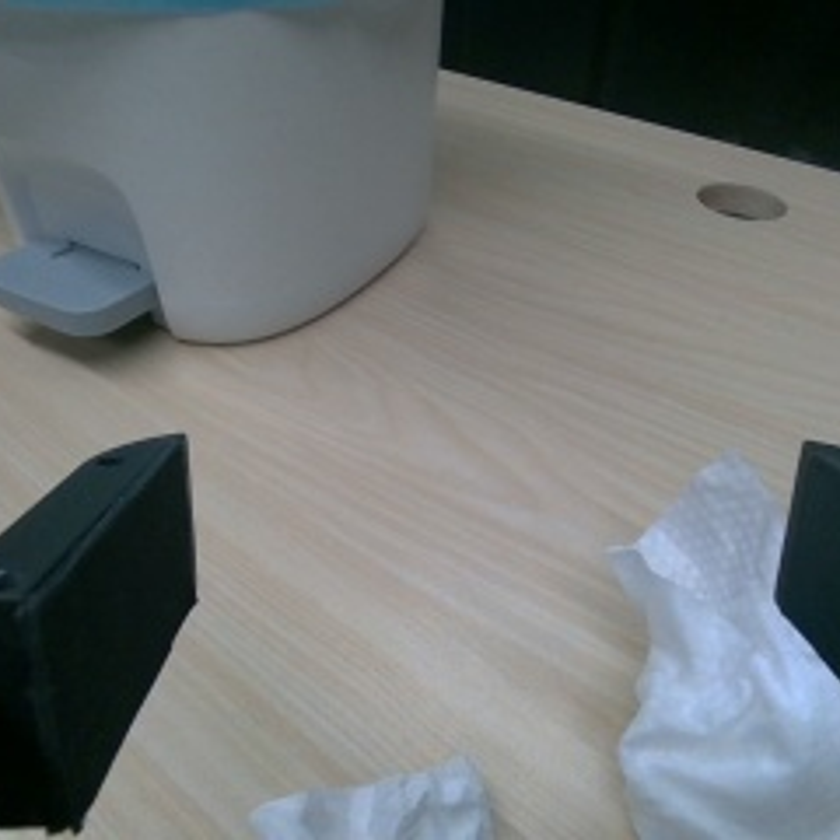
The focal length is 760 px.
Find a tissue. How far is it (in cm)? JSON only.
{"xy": [421, 806], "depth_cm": 15.6}
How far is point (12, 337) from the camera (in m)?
0.314
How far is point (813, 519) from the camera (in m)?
0.094
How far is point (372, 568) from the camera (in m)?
0.226
